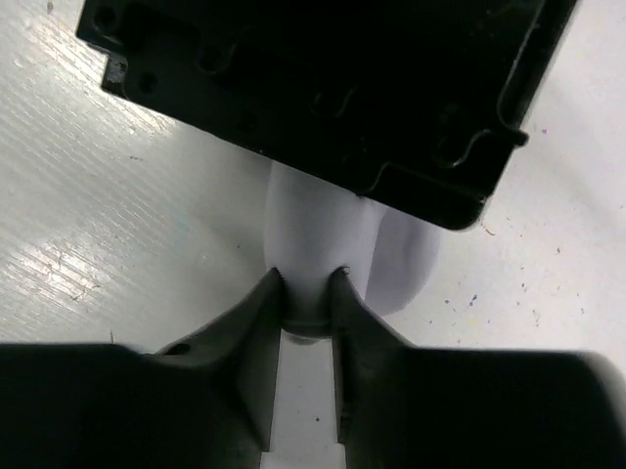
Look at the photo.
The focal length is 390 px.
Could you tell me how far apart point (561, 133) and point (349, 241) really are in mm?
161 millimeters
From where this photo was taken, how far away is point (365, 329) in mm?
89 millimeters
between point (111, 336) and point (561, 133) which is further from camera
Point (561, 133)
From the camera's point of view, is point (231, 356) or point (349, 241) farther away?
Point (349, 241)
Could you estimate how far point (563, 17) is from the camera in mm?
71 millimeters
